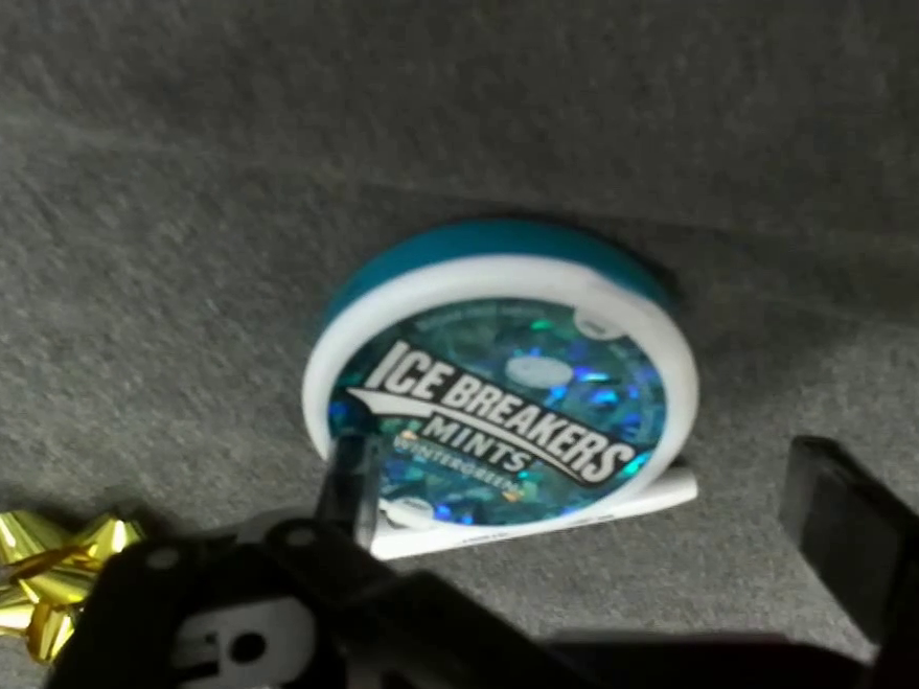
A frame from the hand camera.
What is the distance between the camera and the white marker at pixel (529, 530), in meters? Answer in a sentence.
The estimated depth of the white marker at pixel (529, 530) from the camera is 0.195 meters.

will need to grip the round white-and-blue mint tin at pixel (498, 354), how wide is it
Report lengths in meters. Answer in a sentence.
The round white-and-blue mint tin at pixel (498, 354) is roughly 0.076 meters across.

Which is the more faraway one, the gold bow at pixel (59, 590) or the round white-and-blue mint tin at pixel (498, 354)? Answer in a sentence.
Looking at the gold bow at pixel (59, 590) and the round white-and-blue mint tin at pixel (498, 354), the one further back is the gold bow.

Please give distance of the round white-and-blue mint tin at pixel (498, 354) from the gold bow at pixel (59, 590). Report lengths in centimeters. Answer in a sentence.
From the round white-and-blue mint tin at pixel (498, 354) to the gold bow at pixel (59, 590) it is 13.2 centimeters.

